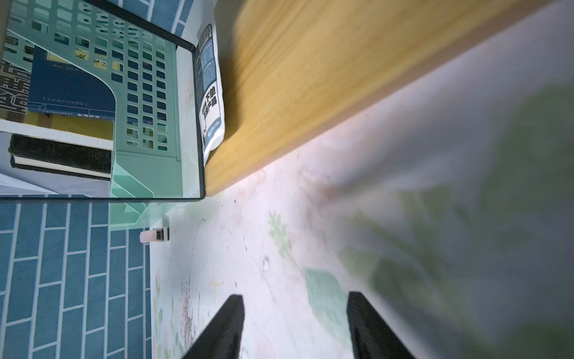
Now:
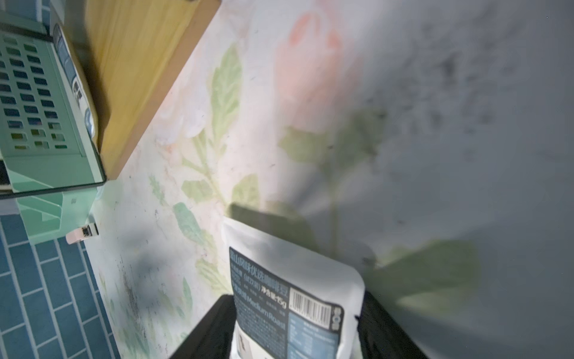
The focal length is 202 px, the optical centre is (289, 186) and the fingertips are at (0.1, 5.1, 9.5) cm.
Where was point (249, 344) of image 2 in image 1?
out of view
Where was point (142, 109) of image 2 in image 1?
[307, 129]
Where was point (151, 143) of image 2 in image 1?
[291, 173]
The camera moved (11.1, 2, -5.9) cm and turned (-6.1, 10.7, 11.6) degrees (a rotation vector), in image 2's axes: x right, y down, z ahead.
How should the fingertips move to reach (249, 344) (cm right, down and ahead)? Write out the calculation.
Match in image 1: out of view, so can't triangulate
Depth ≈ 12.5 cm
Right of the camera ≈ -2.5 cm
Down from the camera ≈ 9.1 cm
From the fingertips = (right, down, depth) − fingertips = (-2.5, 9.1, 12.5) − (0.1, 5.1, 9.5) = (-2.6, 4.0, 3.0) cm
Between the fingers? no
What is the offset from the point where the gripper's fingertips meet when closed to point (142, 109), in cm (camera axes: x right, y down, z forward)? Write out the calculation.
Match in image 1: (307, 129)
Lens distortion: small
Corrected for the turn = (307, 129) rotated by (6.1, -10.7, -11.6) degrees = (255, 106)
Parallax in x = 255 − 142 = 113 px
Pixels from centre = 255 − 289 = -34 px
Depth = (focal length × move right − pixels from centre × move ahead) / parallax = (202 × 11.1 − (-34) × (-5.9)) / 113 = (2242.2 − 200.6) / 113 = 2041.6 / 113 = 18.1 cm
Right of the camera ≈ -13.3 cm
Down from the camera ≈ -6.5 cm
From the fingertips = (right, down, depth) − fingertips = (-13.3, -6.5, 18.1) − (0.1, 5.1, 9.5) = (-13.4, -11.6, 8.6) cm
Between the fingers? no
